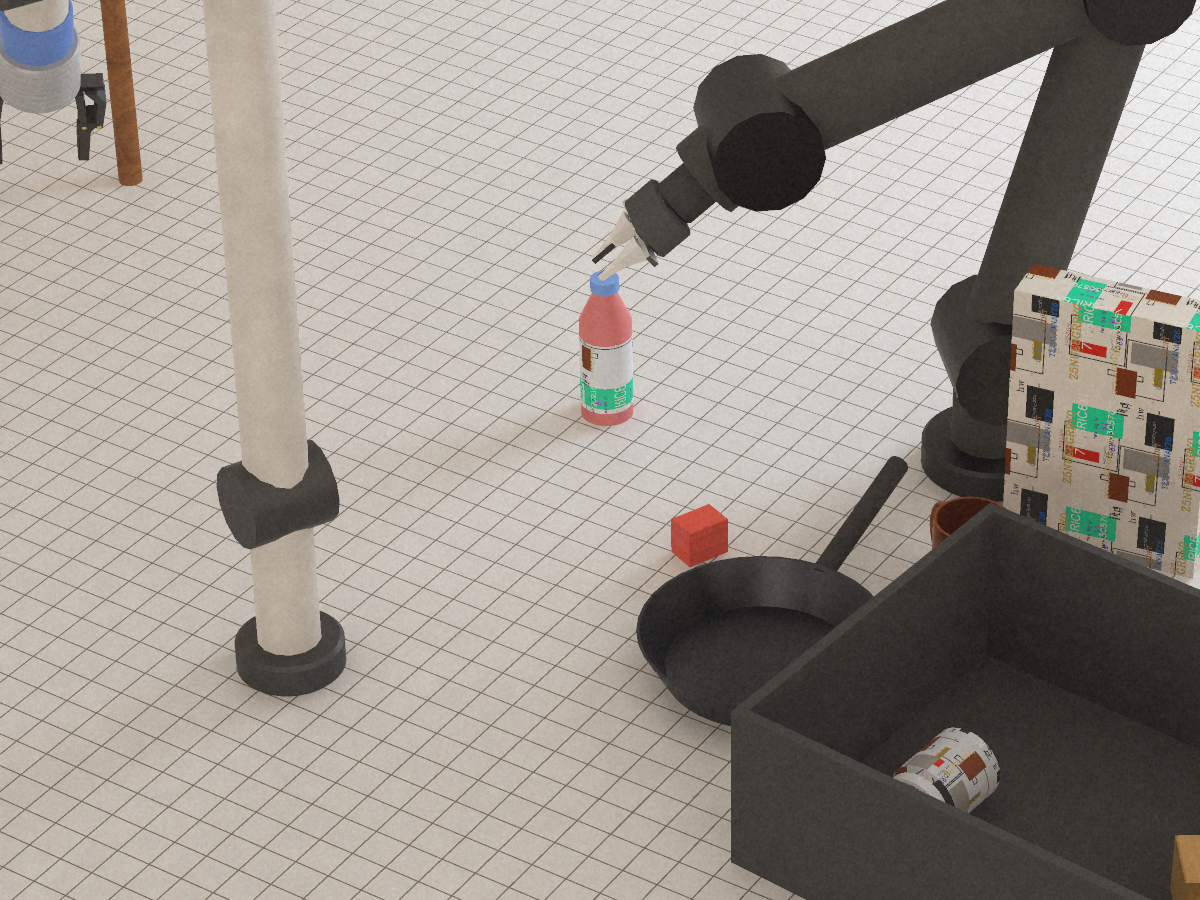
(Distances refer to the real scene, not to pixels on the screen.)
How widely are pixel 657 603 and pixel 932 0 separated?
137.7 centimetres

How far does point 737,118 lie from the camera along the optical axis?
351.9 centimetres

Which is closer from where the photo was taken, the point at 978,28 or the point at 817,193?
the point at 978,28

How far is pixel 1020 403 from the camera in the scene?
3.639 meters

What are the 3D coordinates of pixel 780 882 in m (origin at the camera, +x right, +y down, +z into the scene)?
(0.159, 0.382, 3.285)

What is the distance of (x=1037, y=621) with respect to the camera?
137.54 inches

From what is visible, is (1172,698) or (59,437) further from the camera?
(59,437)

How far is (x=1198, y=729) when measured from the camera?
11.229 feet

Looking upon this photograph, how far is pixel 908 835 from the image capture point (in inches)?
123.88

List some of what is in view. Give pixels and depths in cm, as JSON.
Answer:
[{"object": "block", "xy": [699, 535], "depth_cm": 367.6}]

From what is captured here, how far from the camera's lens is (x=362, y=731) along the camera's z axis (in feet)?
11.426

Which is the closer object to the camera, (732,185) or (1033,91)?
(732,185)

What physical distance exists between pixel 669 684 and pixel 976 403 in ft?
1.561

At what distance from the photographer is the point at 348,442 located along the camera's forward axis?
3.887 metres

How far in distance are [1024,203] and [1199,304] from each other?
20.6 cm

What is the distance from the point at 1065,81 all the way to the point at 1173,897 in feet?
2.648

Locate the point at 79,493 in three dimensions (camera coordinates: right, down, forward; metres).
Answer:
(-0.534, 0.045, 3.818)

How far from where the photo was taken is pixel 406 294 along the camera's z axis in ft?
13.551
